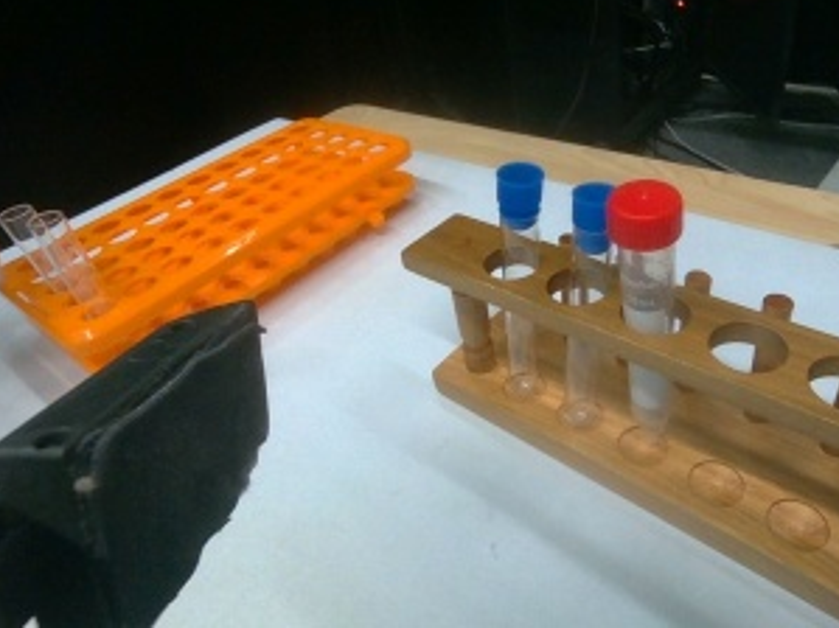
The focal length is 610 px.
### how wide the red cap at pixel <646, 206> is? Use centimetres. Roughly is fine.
2 centimetres

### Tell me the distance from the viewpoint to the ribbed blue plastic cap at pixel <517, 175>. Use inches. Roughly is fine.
8 inches

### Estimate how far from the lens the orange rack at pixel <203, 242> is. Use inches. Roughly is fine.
14 inches

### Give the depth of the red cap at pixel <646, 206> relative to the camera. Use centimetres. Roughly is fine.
16 centimetres

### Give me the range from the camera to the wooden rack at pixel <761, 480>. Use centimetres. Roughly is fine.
22 centimetres

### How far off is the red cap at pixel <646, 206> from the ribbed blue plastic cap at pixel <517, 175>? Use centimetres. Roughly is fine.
5 centimetres

